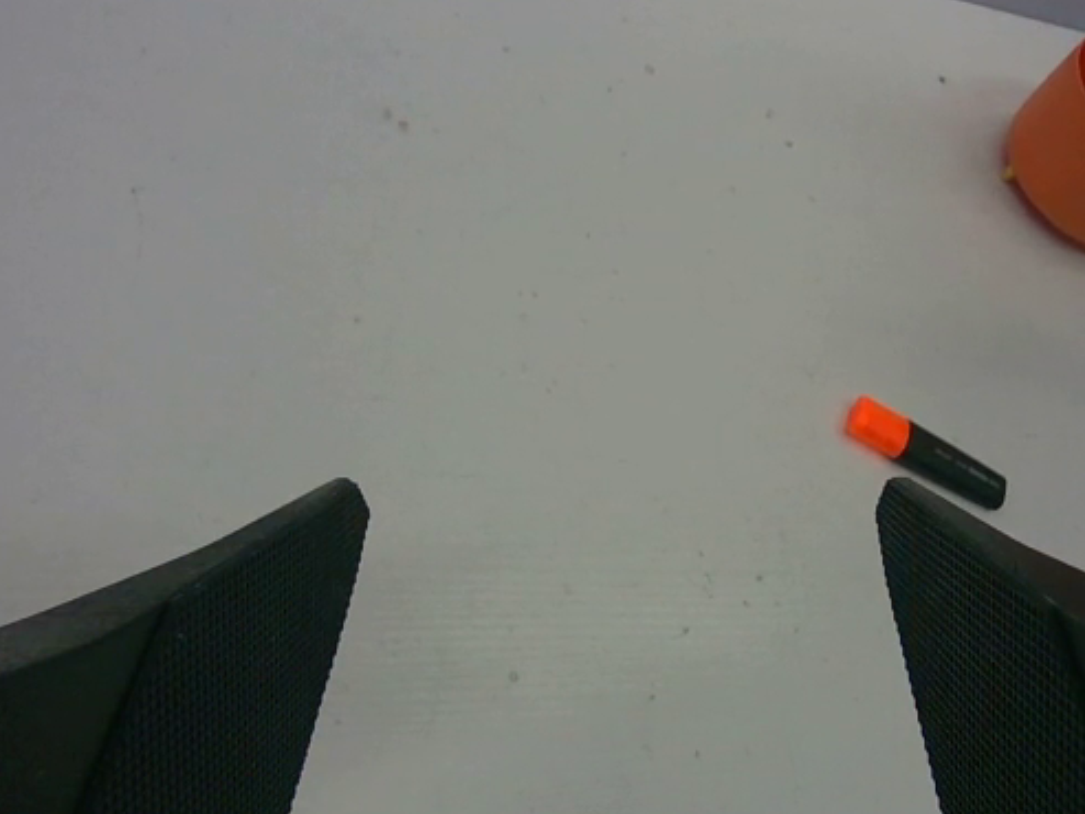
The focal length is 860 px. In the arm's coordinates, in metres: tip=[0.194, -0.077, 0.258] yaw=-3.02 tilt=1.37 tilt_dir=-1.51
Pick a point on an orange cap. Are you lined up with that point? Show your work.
Orange cap: pixel (879, 427)
Where the gripper would land if it went straight down: (441, 738)
Offset right in the image ≈ 0.222 m
Offset up in the image ≈ 0.174 m
Image right, in the arm's axes = (cos(yaw), sin(yaw)) = (cos(-3.02), sin(-3.02)) = (-0.993, -0.121)
Image up, in the arm's axes = (-sin(yaw), cos(yaw)) = (0.121, -0.993)
Move = offset right × image right + offset up × image up = 0.222 × (-0.993, -0.121) + 0.174 × (0.121, -0.993) = (-0.199, -0.200) m
Target = tip + move = (0.194, -0.077) + (-0.199, -0.200) = (-0.005, -0.277) m
Length of the move = √((-0.199)² + (-0.200)²) = 0.282 m
Lined up (within 0.02 m)? 0.282 ≥ 0.02, so no
